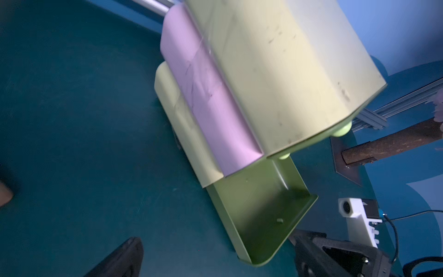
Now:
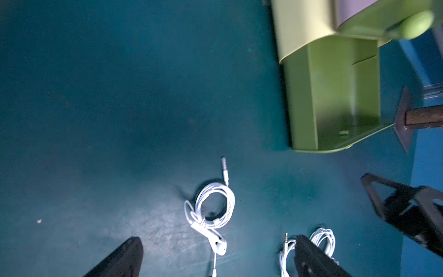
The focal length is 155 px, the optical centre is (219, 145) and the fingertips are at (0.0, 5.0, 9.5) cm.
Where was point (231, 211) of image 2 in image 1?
out of view
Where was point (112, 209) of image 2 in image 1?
out of view
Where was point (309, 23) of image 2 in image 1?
[207, 171]
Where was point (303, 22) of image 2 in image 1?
[204, 170]
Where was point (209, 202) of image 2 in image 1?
out of view
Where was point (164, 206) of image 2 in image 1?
out of view
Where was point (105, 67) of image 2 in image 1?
out of view
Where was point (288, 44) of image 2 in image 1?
[202, 180]
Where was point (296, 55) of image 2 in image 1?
[209, 188]
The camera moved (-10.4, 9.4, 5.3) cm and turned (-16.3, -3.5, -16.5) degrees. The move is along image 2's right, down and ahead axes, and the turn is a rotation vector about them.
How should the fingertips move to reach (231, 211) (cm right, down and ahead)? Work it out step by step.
Match in image 1: out of view, so can't triangulate
Estimated depth ≈ 19.4 cm
Right of the camera ≈ 1.5 cm
Down from the camera ≈ 7.7 cm
From the fingertips = (right, down, depth) - fingertips = (1.5, 7.7, 19.4) - (0.0, 5.0, 9.5) = (1.5, 2.7, 9.9) cm
Would closing now pinch that exact spot? no
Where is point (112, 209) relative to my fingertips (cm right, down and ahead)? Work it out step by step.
Match in image 1: out of view, so can't triangulate
Estimated depth ≈ 14.6 cm
Right of the camera ≈ -10.1 cm
Down from the camera ≈ 5.6 cm
From the fingertips = (right, down, depth) - fingertips = (-10.1, 5.6, 14.6) - (0.0, 5.0, 9.5) = (-10.1, 0.6, 5.1) cm
Would closing now pinch that exact spot? no
